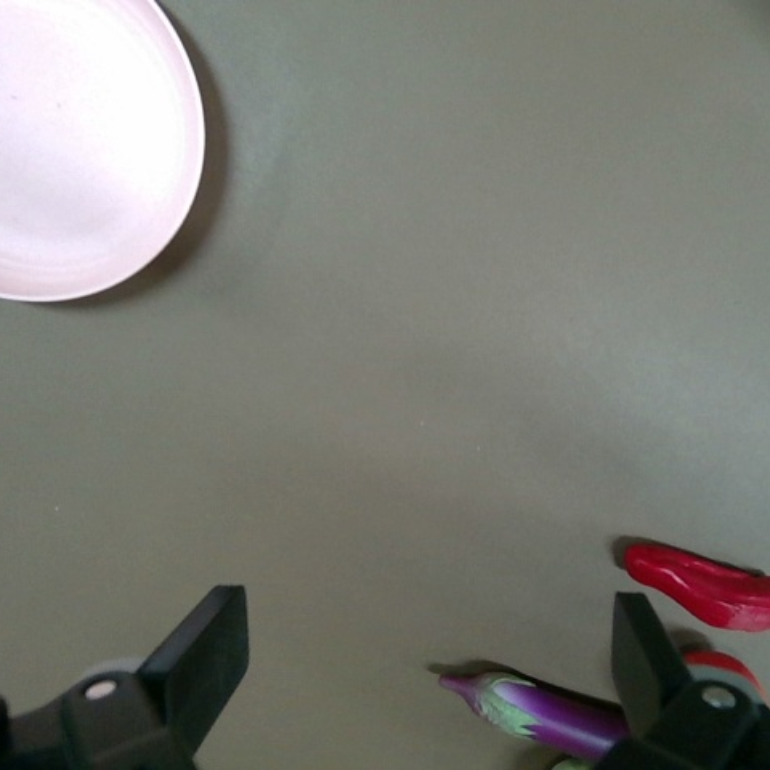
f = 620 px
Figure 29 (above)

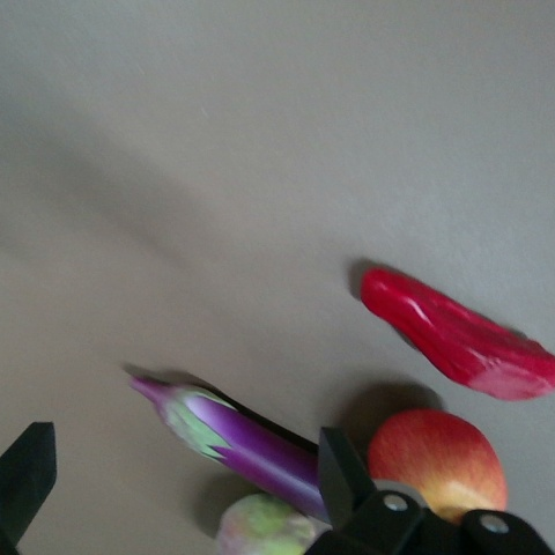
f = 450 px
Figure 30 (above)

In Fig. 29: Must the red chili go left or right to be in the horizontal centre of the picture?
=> left
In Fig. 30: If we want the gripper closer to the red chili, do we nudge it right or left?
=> right
